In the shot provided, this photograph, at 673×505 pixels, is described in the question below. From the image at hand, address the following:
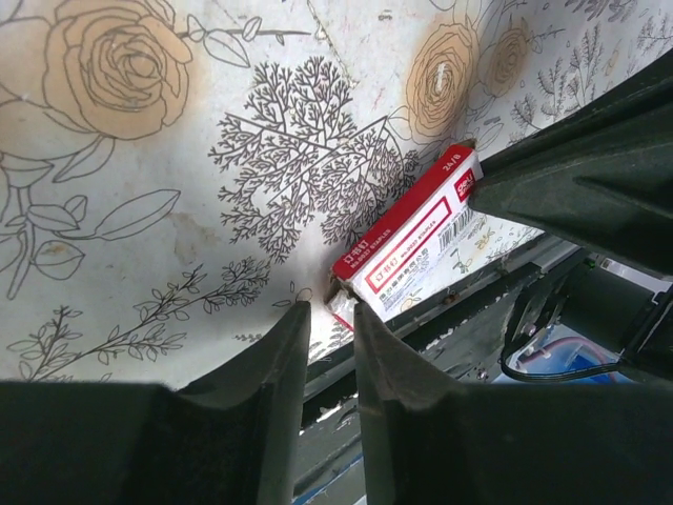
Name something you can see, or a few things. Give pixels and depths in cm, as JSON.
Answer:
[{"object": "staple box", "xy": [410, 247], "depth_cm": 14.9}]

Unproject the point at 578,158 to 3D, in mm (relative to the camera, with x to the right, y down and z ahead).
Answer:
(79, -33, 134)

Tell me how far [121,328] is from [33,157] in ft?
0.154

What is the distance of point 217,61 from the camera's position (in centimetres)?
9.0

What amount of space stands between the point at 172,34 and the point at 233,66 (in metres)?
0.015

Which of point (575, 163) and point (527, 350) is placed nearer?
point (575, 163)

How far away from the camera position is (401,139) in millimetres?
144

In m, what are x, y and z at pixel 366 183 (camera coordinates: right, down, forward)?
(0.010, -0.026, 0.142)

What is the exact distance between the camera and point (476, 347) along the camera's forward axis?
305 millimetres

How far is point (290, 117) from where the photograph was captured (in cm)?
11.0

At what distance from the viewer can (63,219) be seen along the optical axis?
0.277 ft

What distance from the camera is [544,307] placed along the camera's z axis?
0.351 metres

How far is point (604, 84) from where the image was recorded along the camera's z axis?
24.4 cm

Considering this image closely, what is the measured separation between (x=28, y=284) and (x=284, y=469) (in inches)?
2.61

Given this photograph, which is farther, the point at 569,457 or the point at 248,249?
the point at 248,249

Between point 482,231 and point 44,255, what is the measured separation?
0.198m

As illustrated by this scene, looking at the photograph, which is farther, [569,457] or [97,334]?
[97,334]

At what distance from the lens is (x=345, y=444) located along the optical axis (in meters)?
0.232
